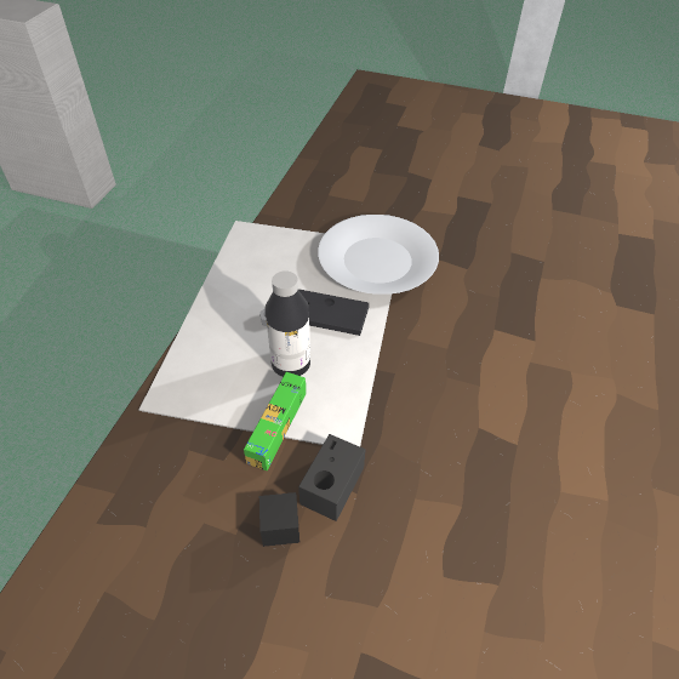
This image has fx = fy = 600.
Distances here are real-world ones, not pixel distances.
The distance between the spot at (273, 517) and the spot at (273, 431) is 10.7cm.
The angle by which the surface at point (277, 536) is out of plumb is 0 degrees.
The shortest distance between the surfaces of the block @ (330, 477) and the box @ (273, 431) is 5.3cm.
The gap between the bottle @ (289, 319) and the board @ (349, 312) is 4.4cm.
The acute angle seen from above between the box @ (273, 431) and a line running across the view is 70 degrees.
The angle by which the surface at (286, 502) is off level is 0 degrees.
